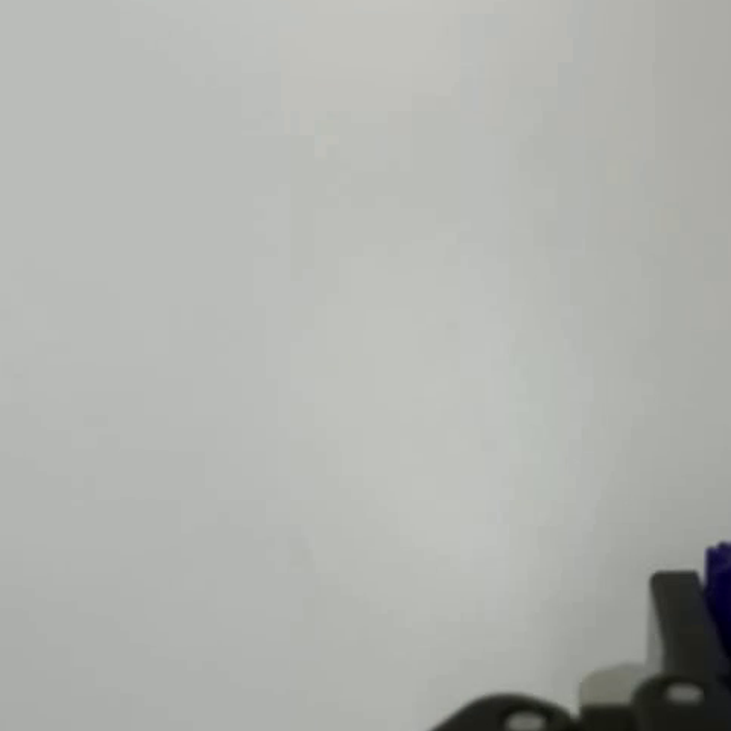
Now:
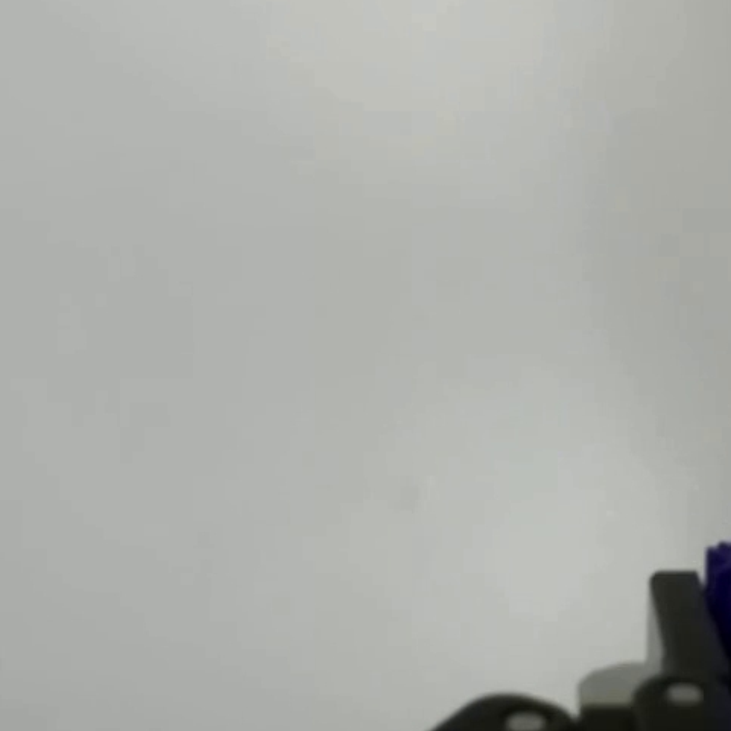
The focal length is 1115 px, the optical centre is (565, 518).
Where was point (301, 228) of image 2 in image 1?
[202, 311]
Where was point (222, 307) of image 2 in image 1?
[130, 377]
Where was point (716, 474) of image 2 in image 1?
[560, 560]
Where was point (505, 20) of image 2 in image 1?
[387, 135]
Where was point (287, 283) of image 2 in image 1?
[190, 360]
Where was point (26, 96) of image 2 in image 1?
out of view
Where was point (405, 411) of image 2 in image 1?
[295, 484]
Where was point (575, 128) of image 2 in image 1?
[447, 243]
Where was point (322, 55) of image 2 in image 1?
[220, 149]
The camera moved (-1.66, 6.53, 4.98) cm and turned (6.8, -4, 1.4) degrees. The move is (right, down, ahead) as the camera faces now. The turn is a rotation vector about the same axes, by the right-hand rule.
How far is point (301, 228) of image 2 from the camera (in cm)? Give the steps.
In image 1: (202, 311)
Lens distortion: small
With the camera's turn undone = (202, 311) rotated by (-6.8, 4, -1.4) degrees = (288, 456)
Parallax in y = 456 - 228 = 228 px
Pixels from centre = 456 - 518 = -62 px
Depth = (focal length × move down - pixels from centre × move ahead) / parallax = (1115 × 6.53 - (-62) × 4.98) / 228 = (7280.95 - (-308.76)) / 228 = 7589.71 / 228 = 33.3 cm
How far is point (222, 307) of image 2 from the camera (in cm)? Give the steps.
In image 1: (130, 377)
Lens distortion: small
With the camera's turn undone = (130, 377) rotated by (-6.8, 4, -1.4) degrees = (219, 521)
Parallax in y = 521 - 307 = 214 px
Pixels from centre = 521 - 518 = 3 px
Depth = (focal length × move down - pixels from centre × move ahead) / parallax = (1115 × 6.53 - 3 × 4.98) / 214 = (7280.95 - 14.94) / 214 = 7266.01 / 214 = 34.0 cm
